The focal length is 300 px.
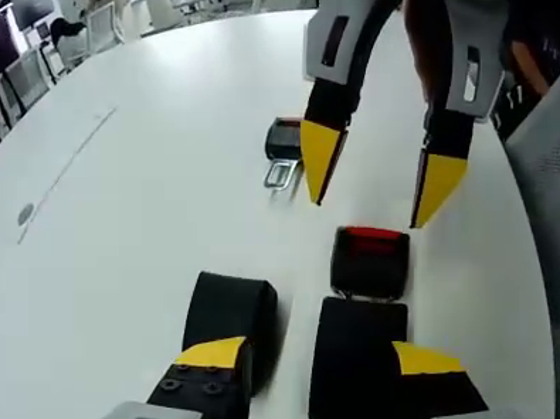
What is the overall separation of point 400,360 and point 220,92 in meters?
0.398

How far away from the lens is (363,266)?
0.592 feet

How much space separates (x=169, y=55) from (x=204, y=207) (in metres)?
0.464

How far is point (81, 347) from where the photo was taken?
20.0 centimetres

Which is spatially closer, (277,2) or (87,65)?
(87,65)

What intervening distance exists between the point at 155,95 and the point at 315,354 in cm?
44.8

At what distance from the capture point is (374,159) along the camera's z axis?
27.2 cm

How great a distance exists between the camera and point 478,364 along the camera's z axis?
149mm

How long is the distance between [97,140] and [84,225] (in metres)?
0.170

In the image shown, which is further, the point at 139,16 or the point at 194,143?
the point at 139,16

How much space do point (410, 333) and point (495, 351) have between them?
0.066 meters

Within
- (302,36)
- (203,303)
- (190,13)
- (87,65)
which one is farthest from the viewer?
(190,13)

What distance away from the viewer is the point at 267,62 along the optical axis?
0.437m

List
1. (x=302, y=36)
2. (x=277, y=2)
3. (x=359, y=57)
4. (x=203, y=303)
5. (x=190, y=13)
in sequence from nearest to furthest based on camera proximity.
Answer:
(x=359, y=57), (x=203, y=303), (x=302, y=36), (x=277, y=2), (x=190, y=13)

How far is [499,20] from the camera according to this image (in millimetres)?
93

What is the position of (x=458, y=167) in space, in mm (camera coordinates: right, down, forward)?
(92, -21, 135)

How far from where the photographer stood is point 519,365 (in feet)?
0.451

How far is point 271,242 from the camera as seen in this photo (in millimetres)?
236

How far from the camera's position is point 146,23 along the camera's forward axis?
2829 millimetres

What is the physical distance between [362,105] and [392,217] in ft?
0.530

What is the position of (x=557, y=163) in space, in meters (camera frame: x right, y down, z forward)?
(0.255, -0.041, 0.188)

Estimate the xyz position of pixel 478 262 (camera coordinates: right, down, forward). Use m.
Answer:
(0.150, 0.042, 0.191)

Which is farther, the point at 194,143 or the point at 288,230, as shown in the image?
the point at 194,143
